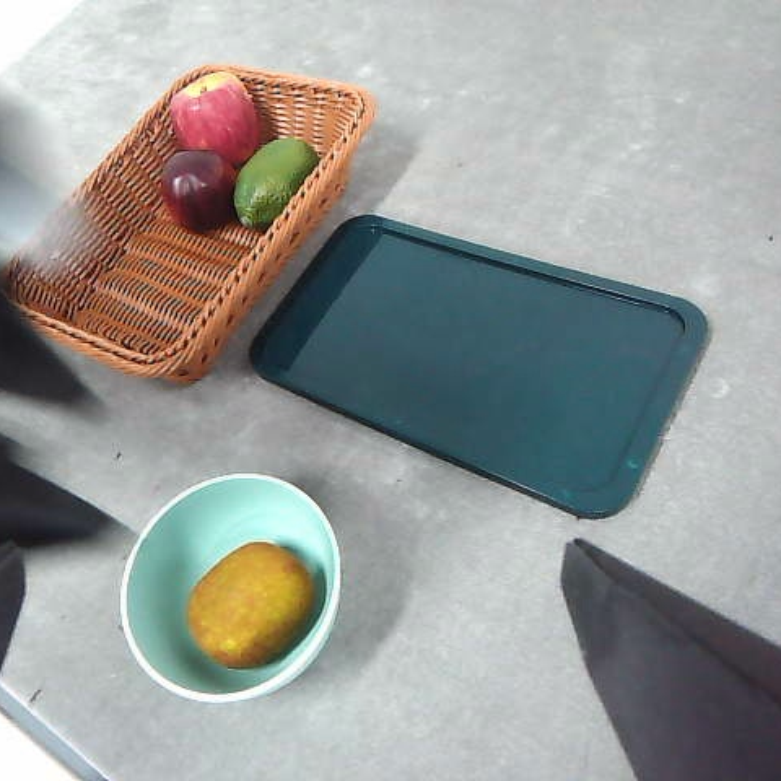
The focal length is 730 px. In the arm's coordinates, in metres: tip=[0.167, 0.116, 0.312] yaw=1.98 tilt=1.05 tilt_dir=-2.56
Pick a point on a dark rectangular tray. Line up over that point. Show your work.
Dark rectangular tray: at (484, 360)
Spot straight below the gripper: below the picture
Error right in the picture ≈ 0.047 m
Error up in the picture ≈ 0.254 m
Picture right, in the arm's axes = (cos(yaw), sin(yaw)) = (cos(1.98), sin(1.98)) = (-0.398, 0.917)
Picture up, in the arm's axes = (-sin(yaw), cos(yaw)) = (-0.917, -0.398)
Move = error right × picture right + error up × picture up = 0.047 × (-0.398, 0.917) + 0.254 × (-0.917, -0.398) = (-0.252, -0.058) m
New position = tip + move = (0.167, 0.116) + (-0.252, -0.058) = (-0.085, 0.058) m
Length of the move = √((-0.252)² + (-0.058)²) = 0.259 m
Already lined up (within 0.02 m)? 0.259 ≥ 0.02, so no
